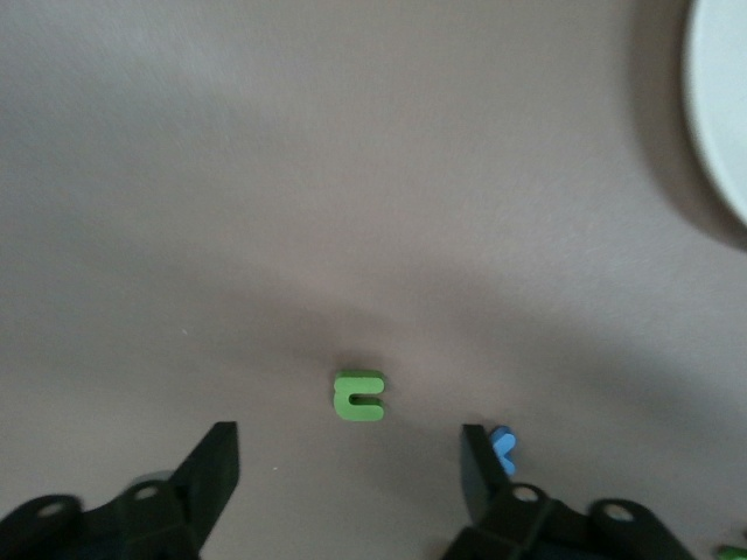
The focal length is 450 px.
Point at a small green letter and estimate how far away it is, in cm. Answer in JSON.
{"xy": [354, 384], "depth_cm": 21.9}
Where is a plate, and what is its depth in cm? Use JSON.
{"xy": [714, 75], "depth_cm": 18.6}
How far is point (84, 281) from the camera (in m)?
0.211
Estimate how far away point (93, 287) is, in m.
0.212
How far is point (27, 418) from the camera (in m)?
0.225
